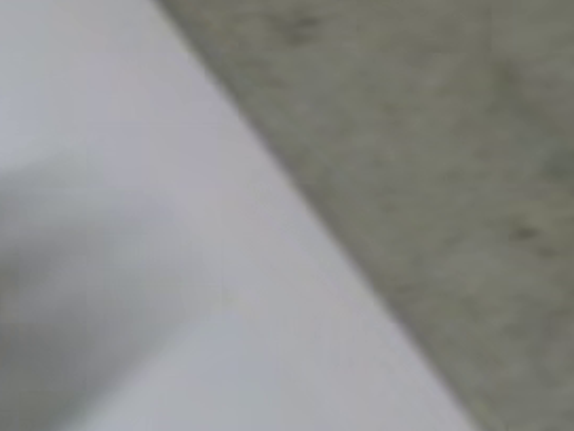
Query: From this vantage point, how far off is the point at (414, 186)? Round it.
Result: 57 centimetres.
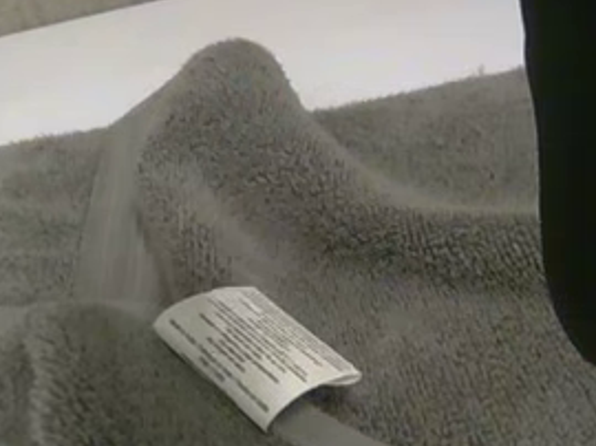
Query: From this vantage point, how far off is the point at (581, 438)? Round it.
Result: 24 centimetres.
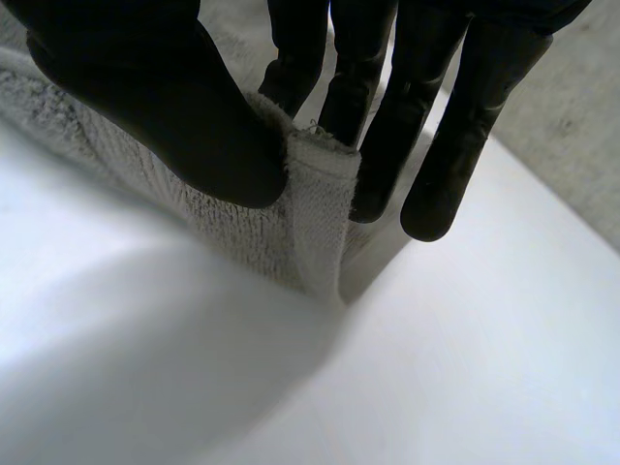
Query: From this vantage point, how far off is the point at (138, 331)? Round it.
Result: 15 centimetres.
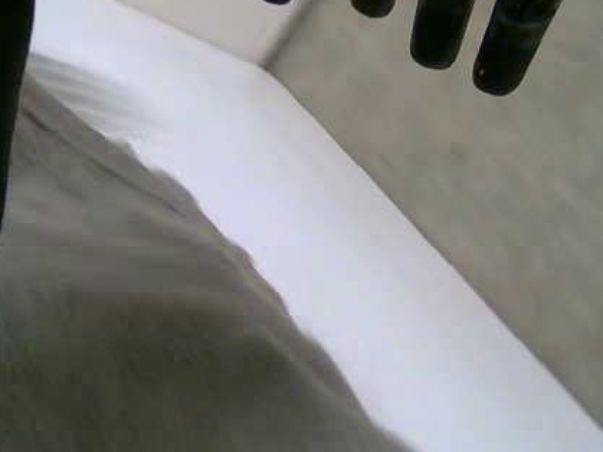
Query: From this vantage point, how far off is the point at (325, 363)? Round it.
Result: 34 centimetres.
